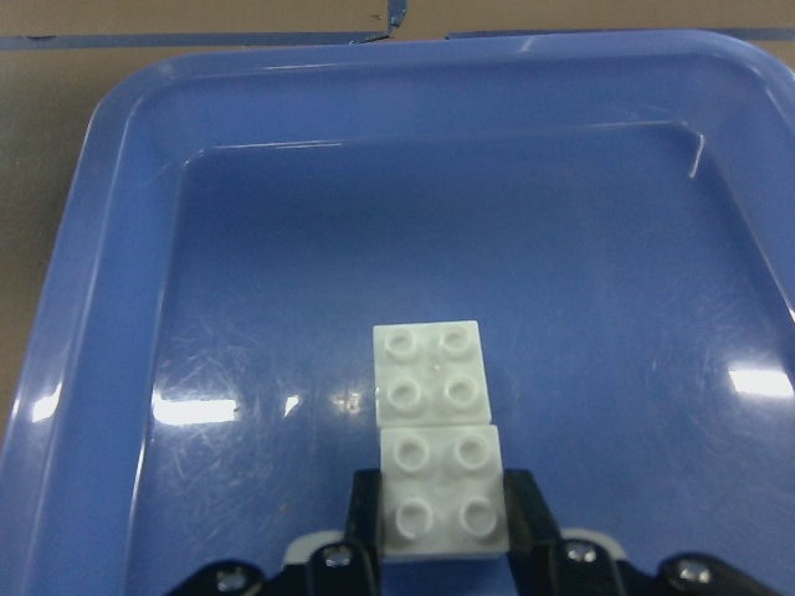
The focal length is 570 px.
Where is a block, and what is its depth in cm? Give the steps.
Pixel: (429, 363)
Edges: (376, 377), (484, 372)
Span in pixels = √((484 - 376)² + (377 - 372)²) = 108 px
True span ≈ 3.1 cm
Depth = focal length × true span / span in pixels = 570 × 3.1 / 108 = 16.4 cm
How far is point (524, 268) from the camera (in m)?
0.21
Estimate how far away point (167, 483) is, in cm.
17.0
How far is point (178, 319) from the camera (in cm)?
19.9
